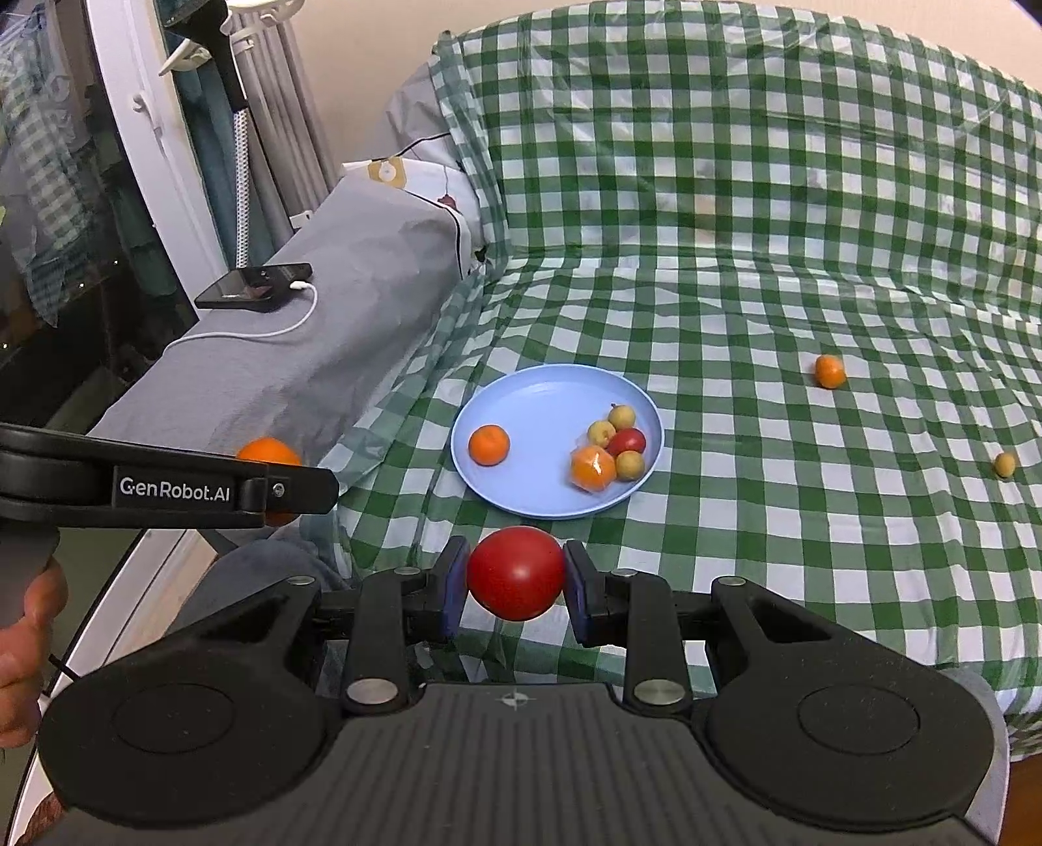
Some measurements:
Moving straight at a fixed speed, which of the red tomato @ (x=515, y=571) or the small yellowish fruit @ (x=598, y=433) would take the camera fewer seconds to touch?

the red tomato

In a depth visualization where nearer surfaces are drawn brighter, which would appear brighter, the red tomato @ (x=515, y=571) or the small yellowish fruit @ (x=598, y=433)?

the red tomato

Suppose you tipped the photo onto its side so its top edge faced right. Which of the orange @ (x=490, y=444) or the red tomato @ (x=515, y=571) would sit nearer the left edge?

the red tomato

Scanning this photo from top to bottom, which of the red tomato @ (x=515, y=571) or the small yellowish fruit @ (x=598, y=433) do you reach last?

the red tomato

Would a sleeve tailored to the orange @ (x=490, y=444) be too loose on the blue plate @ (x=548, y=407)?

no

